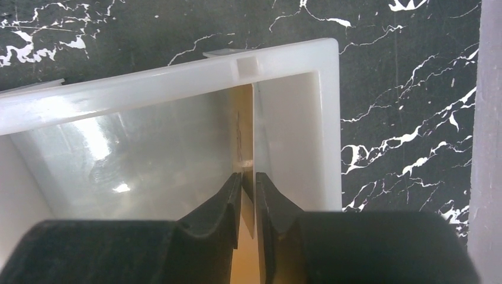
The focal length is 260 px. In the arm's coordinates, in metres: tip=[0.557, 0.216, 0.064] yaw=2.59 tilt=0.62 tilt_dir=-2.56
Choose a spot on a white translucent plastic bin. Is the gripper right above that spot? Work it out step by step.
White translucent plastic bin: at (115, 149)
Going straight down, the gripper lands at: (235, 159)
Gap right in the image ≈ -0.073 m
Gap up in the image ≈ 0.012 m
Image right, in the arm's axes = (cos(yaw), sin(yaw)) = (cos(2.59), sin(2.59)) = (-0.852, 0.524)
Image up, in the arm's axes = (-sin(yaw), cos(yaw)) = (-0.524, -0.852)
Move = gap right × image right + gap up × image up = -0.073 × (-0.852, 0.524) + 0.012 × (-0.524, -0.852) = (0.056, -0.048) m
Goal = tip + move = (0.557, 0.216) + (0.056, -0.048) = (0.613, 0.168) m
Distance to move = √(0.056² + (-0.048)²) = 0.074 m
Lined up (within 0.02 m)? 0.074 ≥ 0.02, so no
